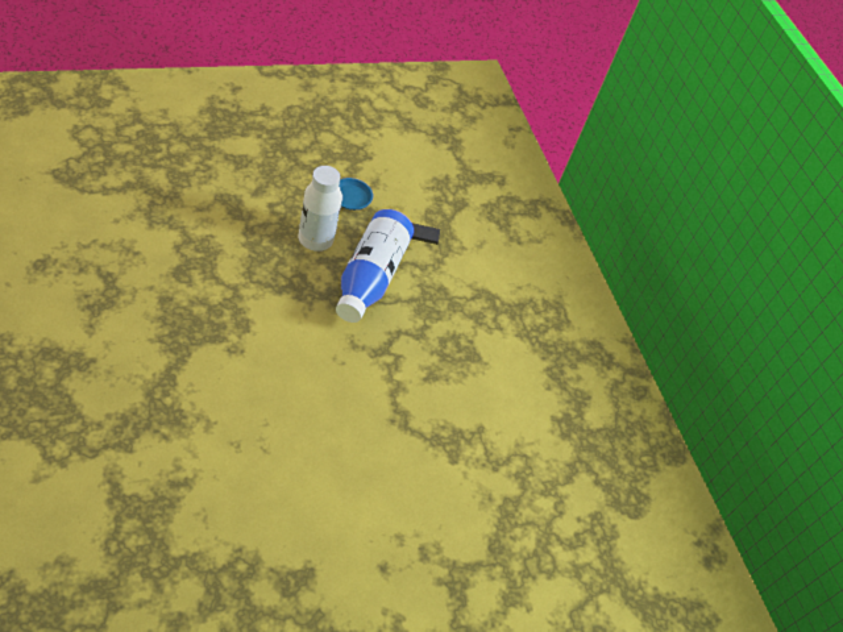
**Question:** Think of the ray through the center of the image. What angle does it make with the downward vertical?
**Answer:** 39 degrees

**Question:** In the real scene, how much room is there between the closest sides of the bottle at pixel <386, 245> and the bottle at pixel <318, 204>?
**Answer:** 33 mm

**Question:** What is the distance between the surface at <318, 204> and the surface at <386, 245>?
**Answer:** 90 mm

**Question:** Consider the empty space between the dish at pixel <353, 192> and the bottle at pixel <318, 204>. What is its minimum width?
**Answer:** 35 mm

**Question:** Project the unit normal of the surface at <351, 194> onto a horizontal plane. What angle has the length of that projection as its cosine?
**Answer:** 90 degrees

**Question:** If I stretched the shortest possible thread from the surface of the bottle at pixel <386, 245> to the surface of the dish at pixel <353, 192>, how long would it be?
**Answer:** 35 mm

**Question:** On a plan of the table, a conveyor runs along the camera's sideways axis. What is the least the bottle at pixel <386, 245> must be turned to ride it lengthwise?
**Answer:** 71 degrees

